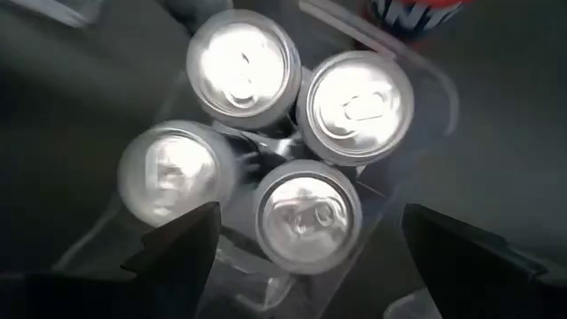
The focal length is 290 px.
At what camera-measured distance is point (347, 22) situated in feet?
0.901

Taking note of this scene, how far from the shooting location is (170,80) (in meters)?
0.289

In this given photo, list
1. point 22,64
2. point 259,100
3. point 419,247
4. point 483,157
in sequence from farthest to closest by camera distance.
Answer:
point 22,64
point 483,157
point 259,100
point 419,247

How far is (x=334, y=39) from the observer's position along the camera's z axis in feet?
0.908

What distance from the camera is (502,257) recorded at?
0.209 ft

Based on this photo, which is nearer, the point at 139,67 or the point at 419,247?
the point at 419,247

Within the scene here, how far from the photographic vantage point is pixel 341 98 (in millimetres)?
153

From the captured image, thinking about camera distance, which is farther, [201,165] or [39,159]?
[39,159]

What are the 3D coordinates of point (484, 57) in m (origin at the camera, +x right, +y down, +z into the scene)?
(0.189, -0.096, 0.269)

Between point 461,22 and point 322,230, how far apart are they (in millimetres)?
250

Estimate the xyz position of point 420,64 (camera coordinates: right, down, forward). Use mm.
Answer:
(129, -90, 273)

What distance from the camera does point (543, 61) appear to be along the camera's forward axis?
0.266 metres

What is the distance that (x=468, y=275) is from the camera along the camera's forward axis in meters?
0.073

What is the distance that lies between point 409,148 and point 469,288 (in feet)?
0.721

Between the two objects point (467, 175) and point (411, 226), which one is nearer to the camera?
point (411, 226)

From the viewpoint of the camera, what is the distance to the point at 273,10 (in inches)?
11.06

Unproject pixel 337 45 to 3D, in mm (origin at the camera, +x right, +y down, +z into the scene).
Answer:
(52, -109, 277)

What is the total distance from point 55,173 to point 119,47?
14.7 cm

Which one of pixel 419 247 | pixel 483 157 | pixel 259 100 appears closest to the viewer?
pixel 419 247

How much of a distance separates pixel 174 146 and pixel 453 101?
25.1 cm

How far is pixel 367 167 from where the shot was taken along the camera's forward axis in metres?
0.279

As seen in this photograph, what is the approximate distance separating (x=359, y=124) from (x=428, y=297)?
222 mm
